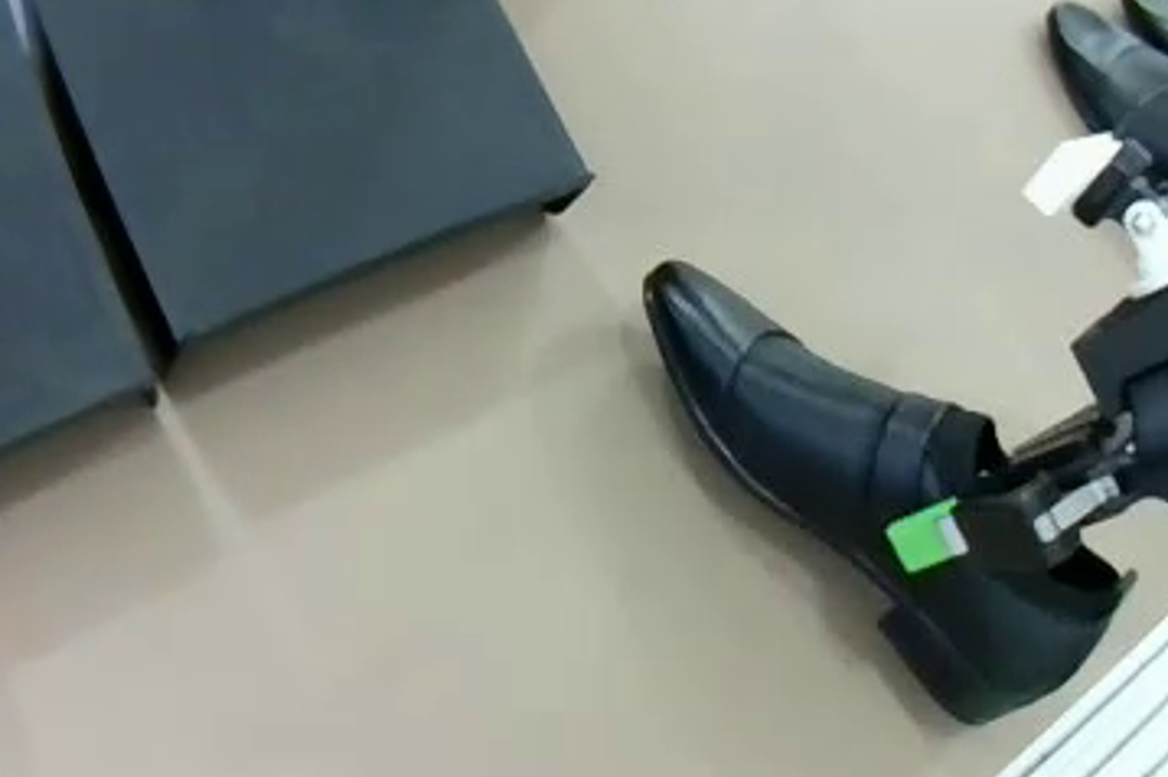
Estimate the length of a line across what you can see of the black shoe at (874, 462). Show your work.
Physical size ~ 25.3 cm
Edges: (703, 271), (1067, 677)
Size in pixels = sqrt((1067 - 703)**2 + (677 - 271)**2) = 545 px
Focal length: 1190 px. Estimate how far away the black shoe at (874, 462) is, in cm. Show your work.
Depth = focal length * physical size / size in pixels = 1190 * 25.3 / 545 = 55.2 cm
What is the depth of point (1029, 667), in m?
0.490
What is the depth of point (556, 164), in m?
0.546
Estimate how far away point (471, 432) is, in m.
0.554
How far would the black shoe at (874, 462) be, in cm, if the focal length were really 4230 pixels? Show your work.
Depth = focal length * physical size / size in pixels = 4230 * 25.3 / 545 = 196.4 cm
